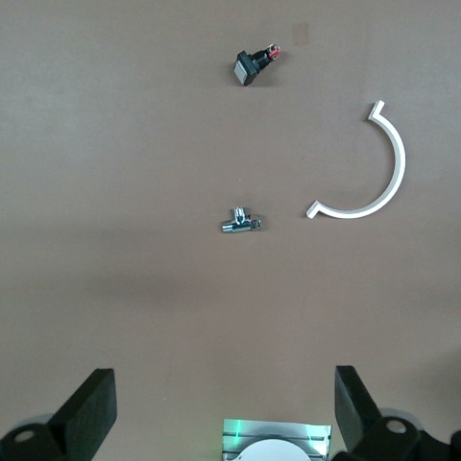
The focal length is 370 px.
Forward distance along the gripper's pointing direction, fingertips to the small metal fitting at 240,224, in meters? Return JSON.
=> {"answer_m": 0.41}
